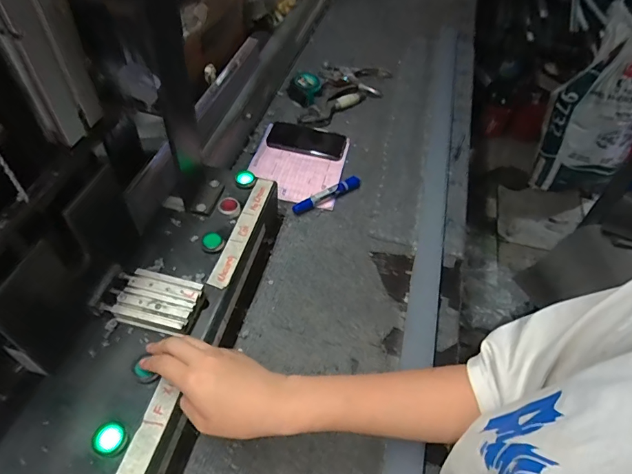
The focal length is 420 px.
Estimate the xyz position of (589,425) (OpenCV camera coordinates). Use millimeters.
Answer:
(149, 103, 227)

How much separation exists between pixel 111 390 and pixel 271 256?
283mm

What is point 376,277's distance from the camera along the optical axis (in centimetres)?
61.4

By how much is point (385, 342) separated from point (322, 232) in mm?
202

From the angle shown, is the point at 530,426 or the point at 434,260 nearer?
the point at 530,426

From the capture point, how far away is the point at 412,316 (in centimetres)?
57.5

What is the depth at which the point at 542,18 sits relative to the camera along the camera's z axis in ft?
6.252

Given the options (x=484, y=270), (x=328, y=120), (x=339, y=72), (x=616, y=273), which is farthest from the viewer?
(x=484, y=270)

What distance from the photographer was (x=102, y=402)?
40.2 cm

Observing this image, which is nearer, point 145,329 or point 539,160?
point 145,329

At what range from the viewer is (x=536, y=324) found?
15.02 inches

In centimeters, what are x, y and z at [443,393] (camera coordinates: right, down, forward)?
(11.6, 14.3, 38.1)

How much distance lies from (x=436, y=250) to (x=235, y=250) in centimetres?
31.5

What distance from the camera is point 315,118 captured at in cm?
82.2

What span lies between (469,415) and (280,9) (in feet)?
3.185

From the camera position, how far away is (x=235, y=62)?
739 mm

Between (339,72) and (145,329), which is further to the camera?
(339,72)

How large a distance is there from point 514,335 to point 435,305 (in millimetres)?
182

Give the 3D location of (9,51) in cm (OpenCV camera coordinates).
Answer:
(-22.6, -13.7, 30.8)

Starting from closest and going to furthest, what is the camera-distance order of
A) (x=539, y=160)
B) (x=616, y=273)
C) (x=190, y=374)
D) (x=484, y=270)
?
1. (x=190, y=374)
2. (x=616, y=273)
3. (x=484, y=270)
4. (x=539, y=160)

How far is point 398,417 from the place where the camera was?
373 millimetres

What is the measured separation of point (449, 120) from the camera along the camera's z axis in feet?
2.851

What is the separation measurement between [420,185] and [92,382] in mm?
581
